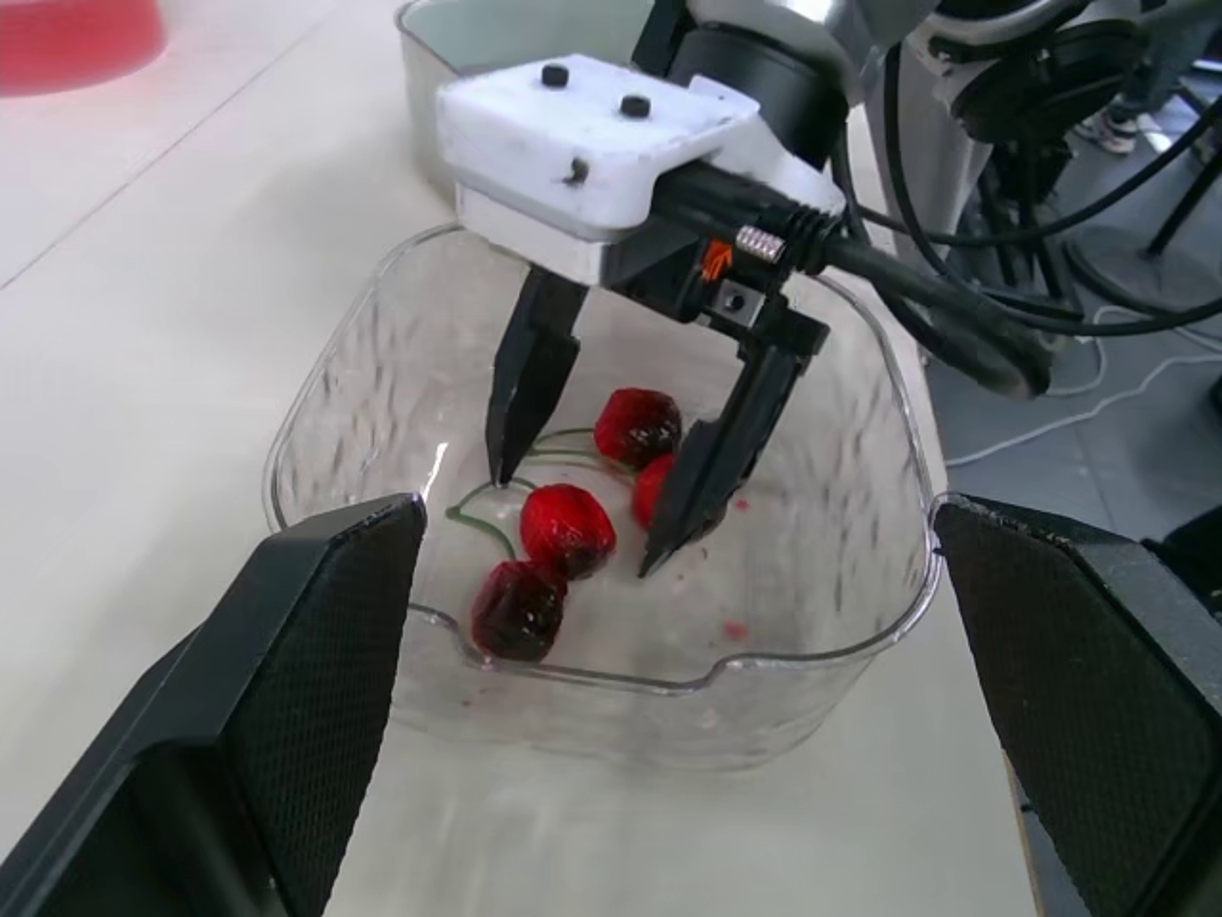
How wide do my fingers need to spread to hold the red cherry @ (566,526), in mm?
31
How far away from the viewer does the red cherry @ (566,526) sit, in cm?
23.1
